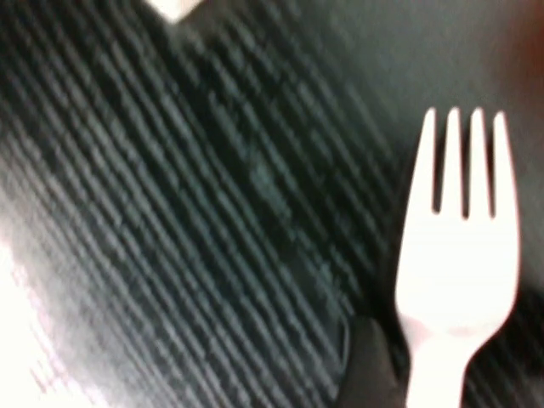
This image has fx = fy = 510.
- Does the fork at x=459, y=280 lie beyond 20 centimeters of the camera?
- no
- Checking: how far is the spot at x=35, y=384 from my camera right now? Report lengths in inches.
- 5.2 inches
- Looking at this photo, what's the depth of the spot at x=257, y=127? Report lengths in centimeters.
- 12.4 centimeters
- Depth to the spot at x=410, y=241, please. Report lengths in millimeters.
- 122 millimeters
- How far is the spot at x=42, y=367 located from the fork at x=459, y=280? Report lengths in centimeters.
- 10.5 centimeters
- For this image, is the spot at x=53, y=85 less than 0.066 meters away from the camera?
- no
